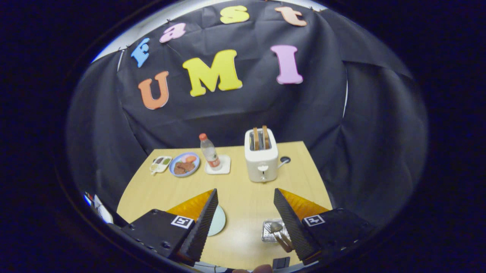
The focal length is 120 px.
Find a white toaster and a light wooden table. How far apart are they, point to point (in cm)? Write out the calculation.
White toaster: at (261, 155), depth: about 42.4 cm
Light wooden table: at (243, 189), depth: about 48.1 cm
Difference across the image: about 19.2 cm
Depth difference = 48.1 - 42.4 = 5.7 cm
Total distance = sqrt(difference across the image^2 + depth difference^2) = sqrt(19.2^2 + 5.7^2) = 20.0 cm
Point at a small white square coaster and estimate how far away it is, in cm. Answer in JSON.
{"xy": [224, 167], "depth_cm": 60.7}
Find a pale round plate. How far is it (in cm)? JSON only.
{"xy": [219, 222], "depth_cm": 33.6}
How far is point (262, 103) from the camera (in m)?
0.712
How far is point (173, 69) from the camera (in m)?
0.582
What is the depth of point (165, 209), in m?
0.366
